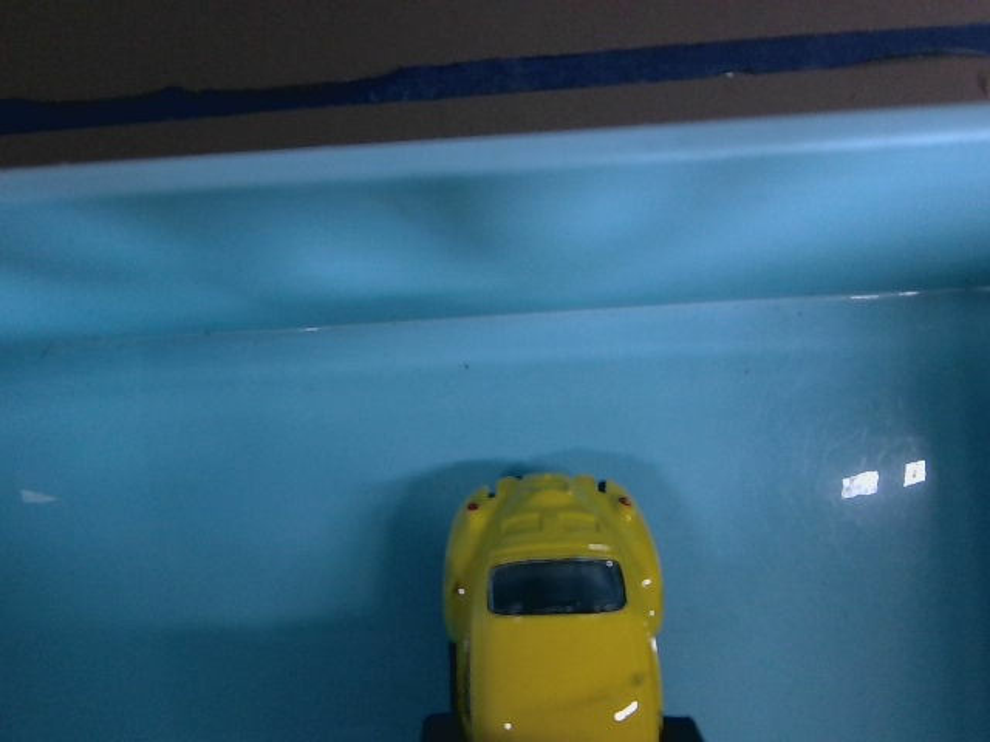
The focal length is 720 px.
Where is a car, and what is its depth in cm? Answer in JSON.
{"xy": [553, 626], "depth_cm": 12.6}
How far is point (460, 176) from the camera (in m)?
0.091
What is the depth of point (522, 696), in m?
0.120
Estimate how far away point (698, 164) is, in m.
0.090
